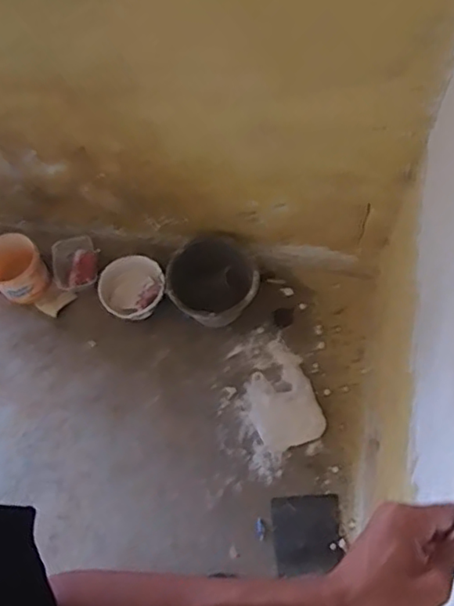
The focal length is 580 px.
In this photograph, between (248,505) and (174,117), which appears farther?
(248,505)

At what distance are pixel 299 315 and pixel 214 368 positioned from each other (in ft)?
0.95

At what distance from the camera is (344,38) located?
99.0 centimetres

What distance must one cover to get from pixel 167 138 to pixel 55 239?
28.69 inches

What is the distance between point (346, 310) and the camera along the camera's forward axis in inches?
65.04

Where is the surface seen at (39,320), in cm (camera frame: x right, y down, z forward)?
(-56.4, 5.2, 172.7)

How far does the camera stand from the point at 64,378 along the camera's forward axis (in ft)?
5.37

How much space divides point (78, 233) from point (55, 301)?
0.741 ft

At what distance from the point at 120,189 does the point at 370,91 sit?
72.2cm

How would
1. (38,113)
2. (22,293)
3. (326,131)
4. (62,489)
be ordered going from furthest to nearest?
(22,293) → (62,489) → (38,113) → (326,131)

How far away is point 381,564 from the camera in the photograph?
42.2 centimetres

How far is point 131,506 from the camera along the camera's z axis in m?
1.48

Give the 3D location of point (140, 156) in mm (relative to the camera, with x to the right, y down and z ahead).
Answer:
(-207, -350, 1369)

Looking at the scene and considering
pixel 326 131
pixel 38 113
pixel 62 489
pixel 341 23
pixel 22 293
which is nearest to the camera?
pixel 341 23

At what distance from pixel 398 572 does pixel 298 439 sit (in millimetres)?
1100

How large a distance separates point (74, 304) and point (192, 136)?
705 mm

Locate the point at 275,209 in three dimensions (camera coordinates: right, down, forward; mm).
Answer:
(124, -242, 1488)

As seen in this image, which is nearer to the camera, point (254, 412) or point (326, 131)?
point (326, 131)

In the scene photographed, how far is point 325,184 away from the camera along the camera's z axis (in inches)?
53.28

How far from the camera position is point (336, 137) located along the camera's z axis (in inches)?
47.03

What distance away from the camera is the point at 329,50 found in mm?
1014

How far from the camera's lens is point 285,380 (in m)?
1.58

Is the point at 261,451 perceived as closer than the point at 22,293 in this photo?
Yes
